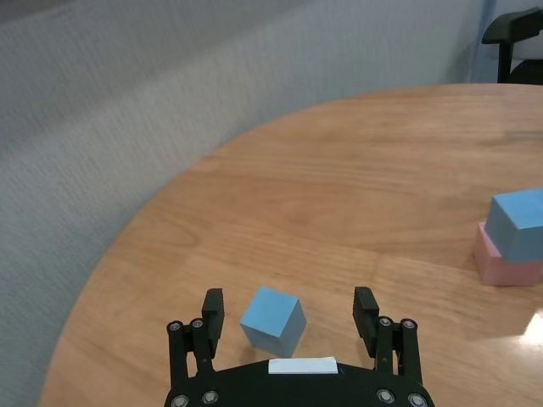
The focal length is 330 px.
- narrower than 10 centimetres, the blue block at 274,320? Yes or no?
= yes
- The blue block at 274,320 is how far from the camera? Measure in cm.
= 20.7
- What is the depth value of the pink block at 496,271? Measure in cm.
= 21.1
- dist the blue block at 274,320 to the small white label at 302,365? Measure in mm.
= 95
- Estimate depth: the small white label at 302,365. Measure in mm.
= 114
